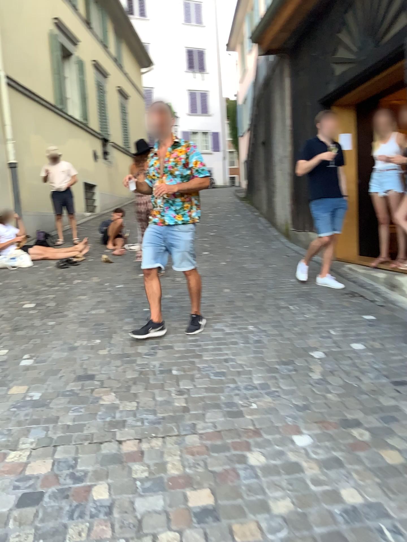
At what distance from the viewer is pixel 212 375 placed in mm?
2949

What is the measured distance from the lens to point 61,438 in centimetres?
226

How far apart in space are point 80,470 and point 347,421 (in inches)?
53.3

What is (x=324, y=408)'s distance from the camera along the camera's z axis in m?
2.49

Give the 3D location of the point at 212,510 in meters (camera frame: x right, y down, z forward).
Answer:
(0.04, 0.96, 1.77)

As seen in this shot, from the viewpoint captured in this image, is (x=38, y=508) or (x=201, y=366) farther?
(x=201, y=366)

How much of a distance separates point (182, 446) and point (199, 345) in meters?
1.30

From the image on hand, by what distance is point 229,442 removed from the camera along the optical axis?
2.21 meters

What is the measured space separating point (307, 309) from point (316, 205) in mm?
1256

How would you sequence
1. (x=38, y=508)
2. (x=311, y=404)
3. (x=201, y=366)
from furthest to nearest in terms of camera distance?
(x=201, y=366), (x=311, y=404), (x=38, y=508)

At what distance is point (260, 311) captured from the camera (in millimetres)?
4180

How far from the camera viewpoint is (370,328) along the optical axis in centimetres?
371

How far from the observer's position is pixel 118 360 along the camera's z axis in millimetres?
3184

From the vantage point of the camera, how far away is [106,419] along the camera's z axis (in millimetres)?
2428

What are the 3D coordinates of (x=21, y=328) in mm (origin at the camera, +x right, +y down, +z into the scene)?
(-1555, 542, 3863)

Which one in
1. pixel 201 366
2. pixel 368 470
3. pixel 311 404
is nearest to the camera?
pixel 368 470

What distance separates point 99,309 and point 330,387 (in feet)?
7.83

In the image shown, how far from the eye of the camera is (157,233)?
3.54 metres

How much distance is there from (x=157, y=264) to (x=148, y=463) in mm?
1725

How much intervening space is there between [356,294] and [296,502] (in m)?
3.15

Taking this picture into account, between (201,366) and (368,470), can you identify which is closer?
(368,470)

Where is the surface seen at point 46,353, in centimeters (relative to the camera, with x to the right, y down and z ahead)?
(-114, 65, 331)
